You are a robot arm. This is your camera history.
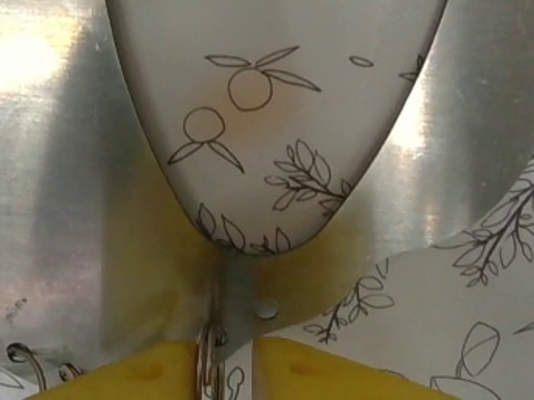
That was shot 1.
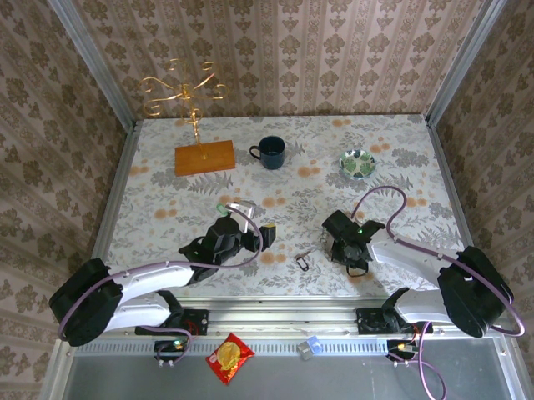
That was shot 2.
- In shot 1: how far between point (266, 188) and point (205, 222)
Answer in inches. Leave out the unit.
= 0.4
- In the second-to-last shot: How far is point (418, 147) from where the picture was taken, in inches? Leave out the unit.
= 3.7
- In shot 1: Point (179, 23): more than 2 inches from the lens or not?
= Yes.
